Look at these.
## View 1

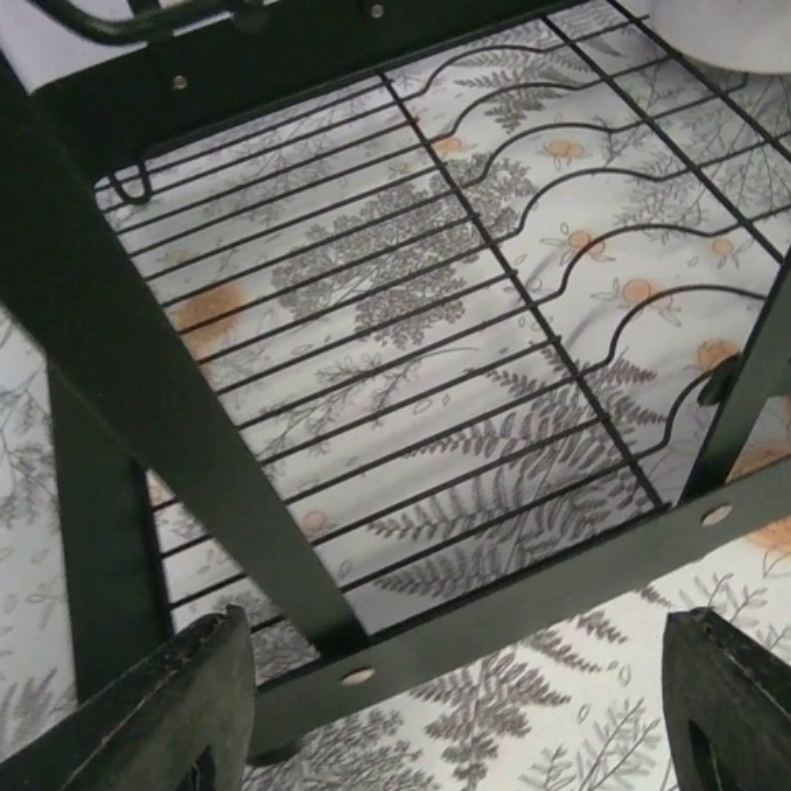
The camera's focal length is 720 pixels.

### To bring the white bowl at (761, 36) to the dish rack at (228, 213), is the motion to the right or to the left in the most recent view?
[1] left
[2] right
1

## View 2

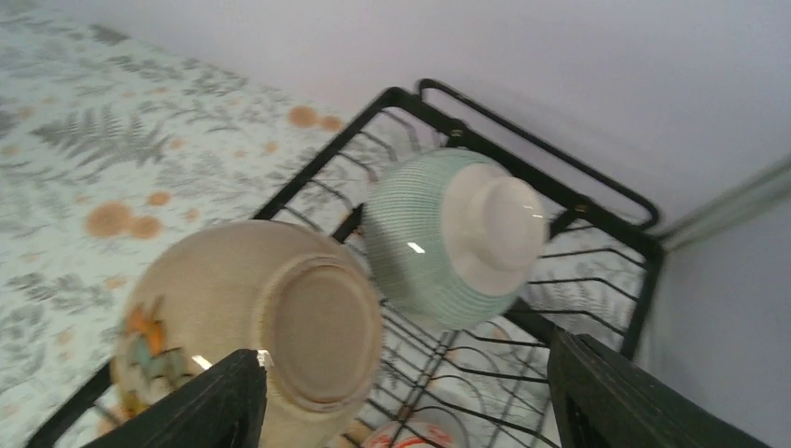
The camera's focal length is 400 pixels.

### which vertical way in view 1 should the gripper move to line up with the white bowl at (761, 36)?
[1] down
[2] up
2

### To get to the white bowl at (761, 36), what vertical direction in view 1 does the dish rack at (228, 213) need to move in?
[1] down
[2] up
2

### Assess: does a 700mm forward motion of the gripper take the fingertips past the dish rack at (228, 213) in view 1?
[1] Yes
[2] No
1

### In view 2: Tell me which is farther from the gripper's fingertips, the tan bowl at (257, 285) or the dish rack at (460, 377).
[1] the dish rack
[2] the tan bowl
1

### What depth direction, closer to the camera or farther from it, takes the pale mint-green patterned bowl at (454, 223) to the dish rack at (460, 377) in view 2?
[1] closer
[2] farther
2

